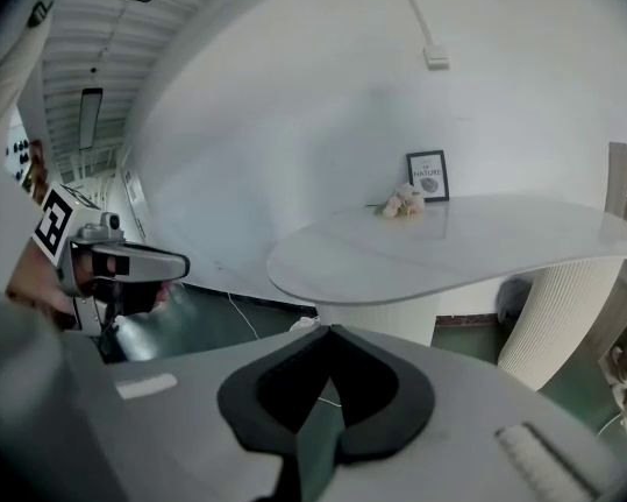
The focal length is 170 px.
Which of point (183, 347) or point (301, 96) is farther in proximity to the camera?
point (183, 347)

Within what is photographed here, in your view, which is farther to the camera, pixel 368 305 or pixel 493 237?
pixel 493 237

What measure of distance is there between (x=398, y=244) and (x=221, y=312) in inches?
66.43

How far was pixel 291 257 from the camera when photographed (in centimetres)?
43.1

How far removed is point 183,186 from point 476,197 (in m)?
1.91

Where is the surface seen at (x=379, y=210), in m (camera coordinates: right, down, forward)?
(0.242, -0.148, 0.599)

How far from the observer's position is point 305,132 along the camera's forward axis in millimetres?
706

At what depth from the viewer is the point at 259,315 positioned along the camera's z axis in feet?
4.60

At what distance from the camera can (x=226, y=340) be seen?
1.24 meters

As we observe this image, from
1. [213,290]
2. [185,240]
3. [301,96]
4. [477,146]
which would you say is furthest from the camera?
[213,290]

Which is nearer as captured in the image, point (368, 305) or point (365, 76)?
point (368, 305)

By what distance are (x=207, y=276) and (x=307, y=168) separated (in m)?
1.55

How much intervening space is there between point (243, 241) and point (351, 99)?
106.4 cm

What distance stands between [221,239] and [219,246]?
0.09 meters

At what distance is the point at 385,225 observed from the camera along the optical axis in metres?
0.48

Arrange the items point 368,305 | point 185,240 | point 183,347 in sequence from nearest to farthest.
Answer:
point 368,305, point 183,347, point 185,240

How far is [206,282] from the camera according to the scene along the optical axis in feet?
5.82

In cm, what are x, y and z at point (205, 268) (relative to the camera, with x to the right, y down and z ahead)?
(-108.6, 18.4, 163.6)

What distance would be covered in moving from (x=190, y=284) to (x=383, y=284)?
2.48 meters

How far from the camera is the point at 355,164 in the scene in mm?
692

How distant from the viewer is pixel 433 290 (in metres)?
0.21

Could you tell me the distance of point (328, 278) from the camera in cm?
31.0

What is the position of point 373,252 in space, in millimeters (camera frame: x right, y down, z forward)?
(128, 3, 357)
